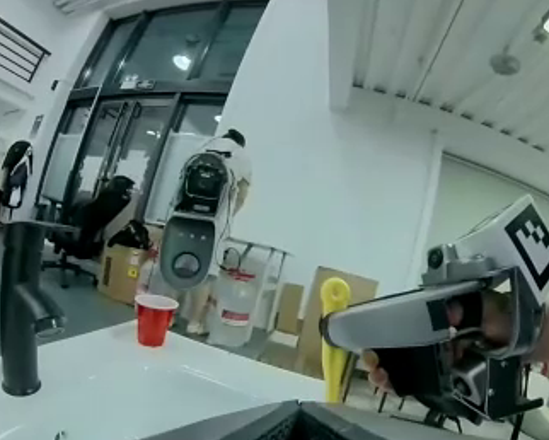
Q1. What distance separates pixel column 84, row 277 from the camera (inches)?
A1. 94.1 inches

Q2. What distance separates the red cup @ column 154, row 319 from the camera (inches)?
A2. 15.4 inches

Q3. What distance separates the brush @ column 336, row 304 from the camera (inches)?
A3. 6.3 inches

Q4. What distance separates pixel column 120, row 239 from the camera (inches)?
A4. 83.4 inches

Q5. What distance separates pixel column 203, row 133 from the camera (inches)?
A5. 136.3 inches

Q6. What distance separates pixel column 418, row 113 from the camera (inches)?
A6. 99.9 inches

